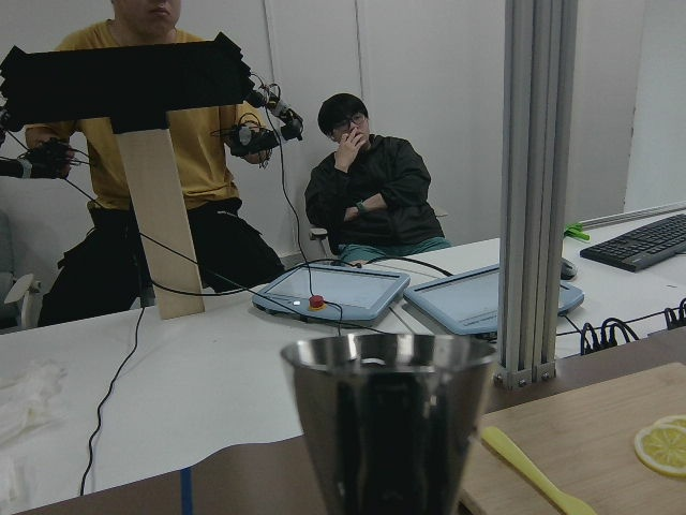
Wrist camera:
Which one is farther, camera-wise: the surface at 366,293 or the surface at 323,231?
the surface at 323,231
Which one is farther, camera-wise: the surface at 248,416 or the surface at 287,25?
the surface at 287,25
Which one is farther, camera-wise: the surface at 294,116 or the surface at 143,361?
the surface at 294,116
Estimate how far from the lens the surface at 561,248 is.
533 millimeters
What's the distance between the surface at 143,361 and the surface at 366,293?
449 millimeters
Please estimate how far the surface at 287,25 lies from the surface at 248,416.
1918 millimeters
